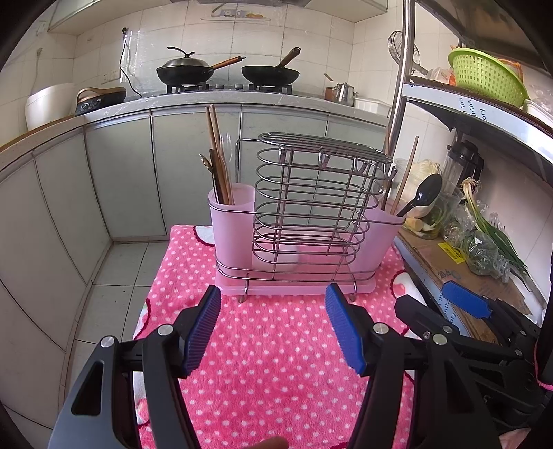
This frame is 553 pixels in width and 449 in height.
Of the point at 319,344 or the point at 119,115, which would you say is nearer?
the point at 319,344

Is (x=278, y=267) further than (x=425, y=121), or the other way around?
(x=425, y=121)

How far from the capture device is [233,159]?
90.2 cm

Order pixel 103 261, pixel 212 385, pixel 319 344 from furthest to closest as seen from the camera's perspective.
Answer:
pixel 103 261 → pixel 319 344 → pixel 212 385

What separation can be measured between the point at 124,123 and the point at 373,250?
40.35 inches

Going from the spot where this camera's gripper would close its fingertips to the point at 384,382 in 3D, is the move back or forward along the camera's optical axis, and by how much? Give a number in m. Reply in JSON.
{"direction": "back", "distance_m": 0.082}

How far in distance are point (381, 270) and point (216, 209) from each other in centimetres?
35.0

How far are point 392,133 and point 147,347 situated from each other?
25.49 inches

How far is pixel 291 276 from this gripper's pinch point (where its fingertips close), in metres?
0.20

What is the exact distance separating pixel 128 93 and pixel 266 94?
39.87 inches

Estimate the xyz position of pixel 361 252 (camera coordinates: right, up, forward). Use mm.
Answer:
(133, -28, 307)

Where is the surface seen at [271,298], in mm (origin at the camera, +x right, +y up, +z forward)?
(-5, -105, 337)

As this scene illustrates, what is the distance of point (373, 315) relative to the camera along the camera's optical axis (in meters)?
0.32

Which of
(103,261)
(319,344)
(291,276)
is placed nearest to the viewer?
(319,344)

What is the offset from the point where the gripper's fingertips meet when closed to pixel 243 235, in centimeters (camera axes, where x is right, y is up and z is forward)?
(-4.0, 3.3, 14.0)

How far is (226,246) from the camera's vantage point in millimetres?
278

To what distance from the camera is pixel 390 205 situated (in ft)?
0.96

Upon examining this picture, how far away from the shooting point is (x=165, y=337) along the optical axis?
69 mm

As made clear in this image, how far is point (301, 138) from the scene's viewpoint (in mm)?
224

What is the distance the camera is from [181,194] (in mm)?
947

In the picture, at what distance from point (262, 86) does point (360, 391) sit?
128.0cm

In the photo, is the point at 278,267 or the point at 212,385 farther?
the point at 278,267

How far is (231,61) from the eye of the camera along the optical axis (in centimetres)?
73.7

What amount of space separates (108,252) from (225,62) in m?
1.21

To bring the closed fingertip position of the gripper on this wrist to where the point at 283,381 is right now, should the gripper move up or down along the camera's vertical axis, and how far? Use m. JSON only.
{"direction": "down", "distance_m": 0.156}

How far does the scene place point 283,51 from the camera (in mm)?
1028

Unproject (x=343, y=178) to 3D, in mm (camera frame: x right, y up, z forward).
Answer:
(367, 297, 1068)
